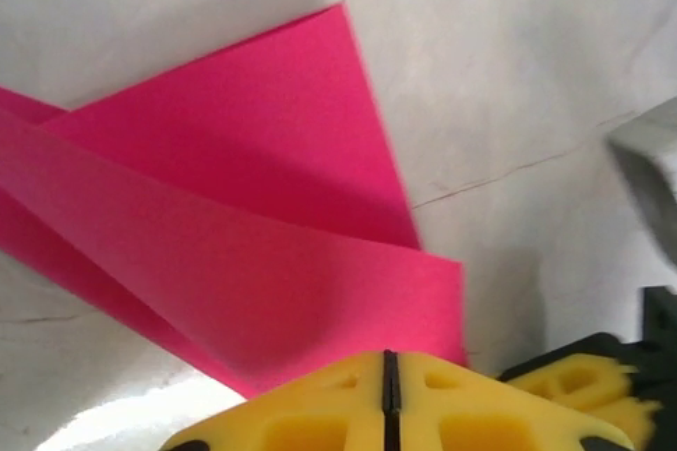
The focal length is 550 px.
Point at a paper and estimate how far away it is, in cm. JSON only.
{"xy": [219, 203], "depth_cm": 10.2}
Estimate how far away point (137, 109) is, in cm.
9.3
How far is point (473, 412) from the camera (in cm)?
7.1
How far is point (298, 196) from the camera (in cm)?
11.4
